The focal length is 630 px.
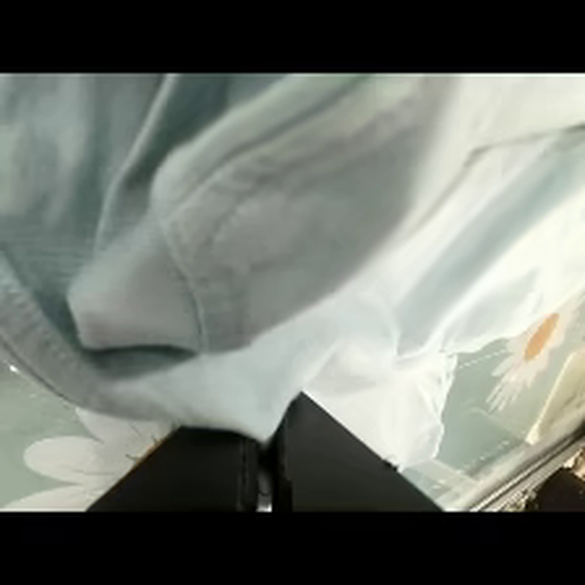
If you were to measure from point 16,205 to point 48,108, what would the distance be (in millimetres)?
21

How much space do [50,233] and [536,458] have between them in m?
0.56

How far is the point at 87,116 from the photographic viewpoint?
0.13m

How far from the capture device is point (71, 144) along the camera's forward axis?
13.2 cm

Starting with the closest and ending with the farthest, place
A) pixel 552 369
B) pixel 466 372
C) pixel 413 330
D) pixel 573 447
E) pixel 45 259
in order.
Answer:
pixel 45 259 → pixel 413 330 → pixel 466 372 → pixel 552 369 → pixel 573 447

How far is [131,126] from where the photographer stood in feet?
0.46

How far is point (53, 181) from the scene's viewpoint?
0.13 m

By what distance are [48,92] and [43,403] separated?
7.9 centimetres

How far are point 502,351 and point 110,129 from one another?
0.31 metres

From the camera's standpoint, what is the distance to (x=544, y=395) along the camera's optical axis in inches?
19.68

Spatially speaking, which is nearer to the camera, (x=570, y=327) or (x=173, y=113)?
(x=173, y=113)

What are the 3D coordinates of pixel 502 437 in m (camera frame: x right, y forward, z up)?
(0.175, 0.477, -0.103)

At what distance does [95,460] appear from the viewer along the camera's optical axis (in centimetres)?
18.5

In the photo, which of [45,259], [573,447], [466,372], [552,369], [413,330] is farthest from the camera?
[573,447]

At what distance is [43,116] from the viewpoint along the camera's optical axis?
0.13 m

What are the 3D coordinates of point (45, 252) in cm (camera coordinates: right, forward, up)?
(-5.1, 14.1, 1.1)

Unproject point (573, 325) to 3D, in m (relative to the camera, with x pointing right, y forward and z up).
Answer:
(0.218, 0.455, -0.016)

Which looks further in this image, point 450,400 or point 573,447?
point 573,447

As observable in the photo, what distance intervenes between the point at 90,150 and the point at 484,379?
12.25 inches

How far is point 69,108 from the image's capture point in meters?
0.13

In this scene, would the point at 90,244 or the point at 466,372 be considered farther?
the point at 466,372

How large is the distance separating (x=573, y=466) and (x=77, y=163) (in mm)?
732

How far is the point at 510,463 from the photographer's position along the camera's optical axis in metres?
0.54
